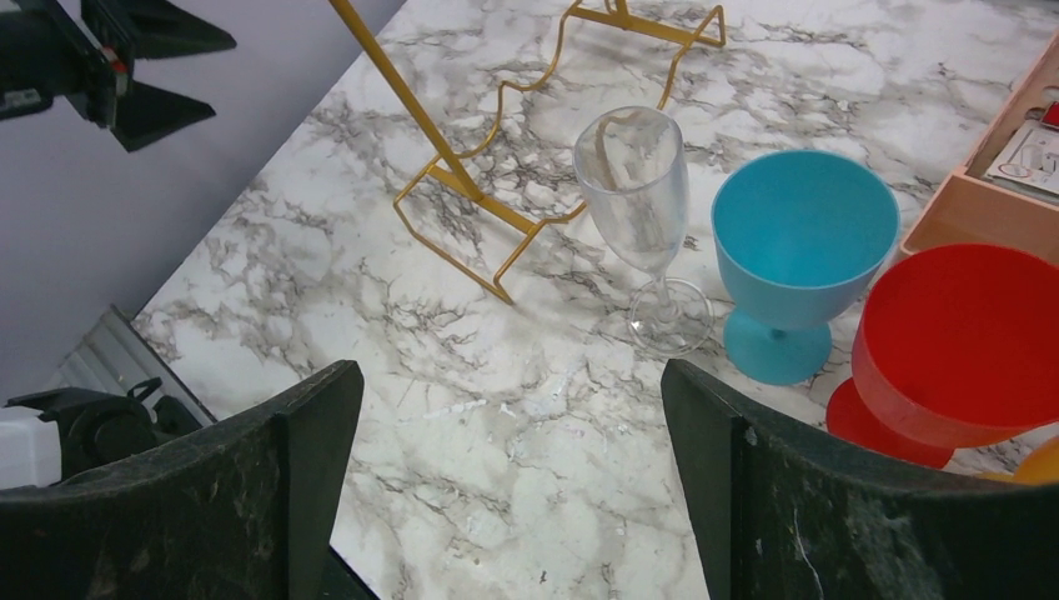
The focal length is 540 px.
With the camera turning rightward, would whatever is at the centre of the current view leave the shot earlier or later than the blue plastic goblet?
earlier
If objects in the photo were listed from top to bottom, which of the blue plastic goblet or the red cup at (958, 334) would come earlier?
the blue plastic goblet
